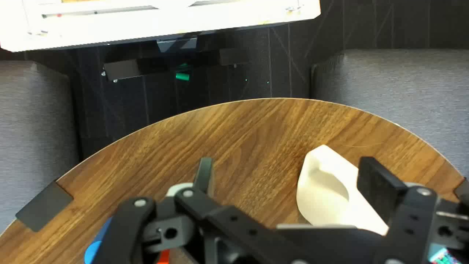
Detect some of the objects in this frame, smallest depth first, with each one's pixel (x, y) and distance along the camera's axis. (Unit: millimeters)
- gray upholstered chair: [38, 139]; 811 mm
- gray upholstered chair: [425, 92]; 1153 mm
- green plastic object: [185, 77]; 1342 mm

